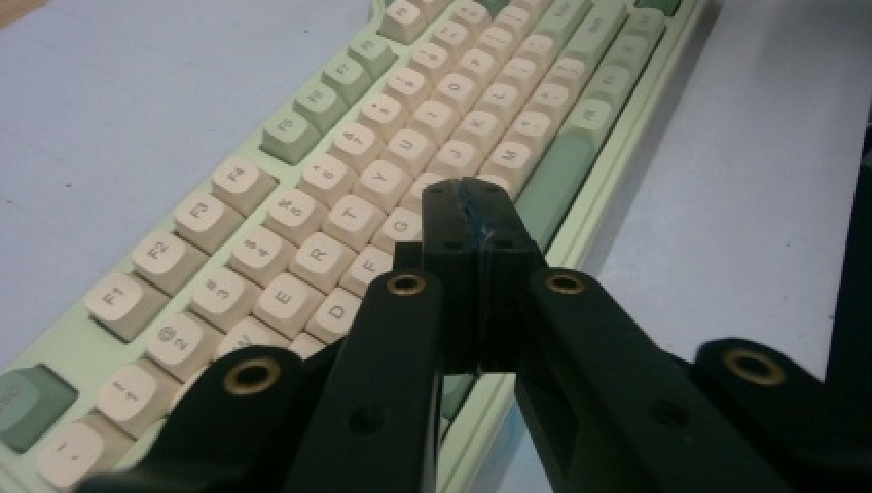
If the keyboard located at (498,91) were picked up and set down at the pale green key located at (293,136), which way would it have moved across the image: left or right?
left
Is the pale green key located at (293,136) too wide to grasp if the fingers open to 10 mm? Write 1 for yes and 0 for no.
1
